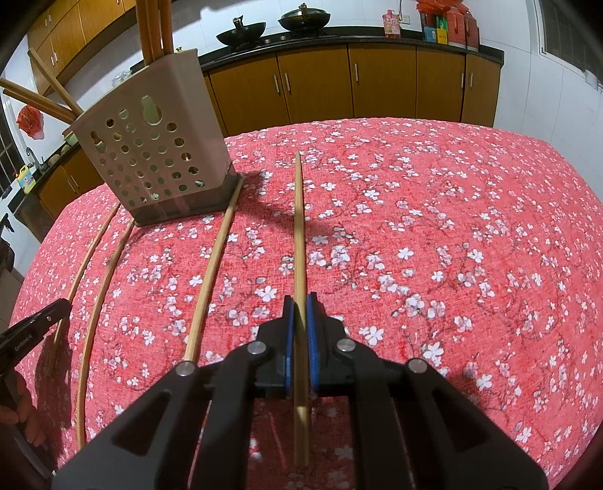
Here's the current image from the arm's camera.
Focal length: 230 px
- How much is the distance from the surface at x=167, y=231 to the surface at x=383, y=372?
- 213 mm.
- Does the surface at x=383, y=372 or the surface at x=355, y=105 sit farther from the camera?
- The surface at x=355, y=105.
- Please report the distance between the lens and the surface at x=167, y=231.
- 198 mm.
- Say which is nearer to the lens: the surface at x=323, y=297 or the surface at x=382, y=172.
- The surface at x=323, y=297.
- Distance between the surface at x=323, y=297 and the surface at x=355, y=105 please
- 1341 mm.
- Quick one: depth of the surface at x=391, y=207?
- 171 mm.
- Guess how far the surface at x=230, y=228 is from the lens.
- 184 mm.
- What's the straight distance from the surface at x=391, y=207 over to the surface at x=230, y=228?
- 131 mm.
